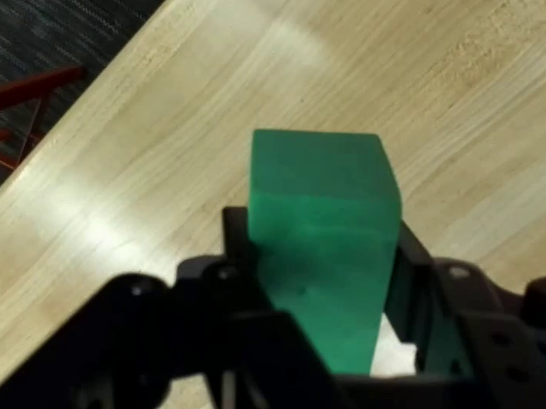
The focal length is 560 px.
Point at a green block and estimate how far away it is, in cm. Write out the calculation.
Pixel: (323, 206)
Edges: (258, 249), (394, 255)
Apparent span = sqrt((394 - 258)^2 + (255 - 249)^2) = 136 px
Physical span ≈ 3.4 cm
Distance = focal length * physical span / apparent span = 560 * 3.4 / 136 = 14.0 cm
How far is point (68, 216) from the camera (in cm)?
38.6
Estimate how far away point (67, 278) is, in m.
0.400
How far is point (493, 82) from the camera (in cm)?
30.6
